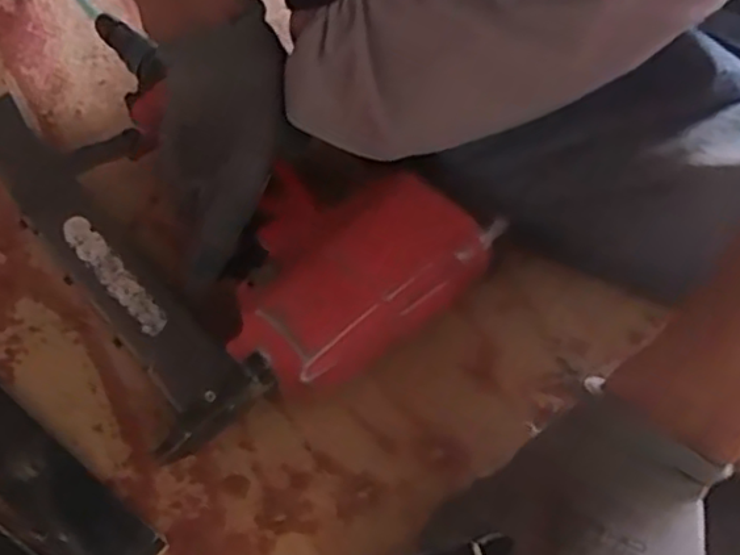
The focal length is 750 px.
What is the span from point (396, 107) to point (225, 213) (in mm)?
112

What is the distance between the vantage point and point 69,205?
49.1 cm

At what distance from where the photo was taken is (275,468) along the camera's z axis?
0.442 metres

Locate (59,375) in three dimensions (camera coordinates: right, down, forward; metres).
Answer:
(-0.200, 0.063, 0.457)

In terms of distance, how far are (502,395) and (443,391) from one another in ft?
0.118

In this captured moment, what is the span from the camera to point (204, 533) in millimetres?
419

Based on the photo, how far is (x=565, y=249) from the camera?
0.485 m

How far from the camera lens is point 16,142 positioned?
50.7 cm

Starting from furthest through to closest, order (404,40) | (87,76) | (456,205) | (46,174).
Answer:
1. (87,76)
2. (46,174)
3. (456,205)
4. (404,40)

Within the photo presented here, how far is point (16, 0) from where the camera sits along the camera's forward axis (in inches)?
24.52

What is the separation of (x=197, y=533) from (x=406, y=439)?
0.447 ft

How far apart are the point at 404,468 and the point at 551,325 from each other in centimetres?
14.3

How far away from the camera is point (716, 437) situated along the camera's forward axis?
1.187 ft

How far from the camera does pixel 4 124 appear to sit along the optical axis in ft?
1.681

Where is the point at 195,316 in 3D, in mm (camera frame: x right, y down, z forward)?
(-107, 23, 447)

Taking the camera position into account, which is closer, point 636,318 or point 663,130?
point 663,130

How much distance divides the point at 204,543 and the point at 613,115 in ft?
1.069

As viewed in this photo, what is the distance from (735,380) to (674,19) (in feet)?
0.602

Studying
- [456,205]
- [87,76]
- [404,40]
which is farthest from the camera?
[87,76]

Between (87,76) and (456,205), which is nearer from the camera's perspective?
(456,205)

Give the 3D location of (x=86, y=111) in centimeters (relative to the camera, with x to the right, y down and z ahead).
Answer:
(-22.1, -13.0, 56.7)

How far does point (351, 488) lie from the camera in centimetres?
44.4

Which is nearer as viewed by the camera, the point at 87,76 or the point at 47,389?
the point at 47,389
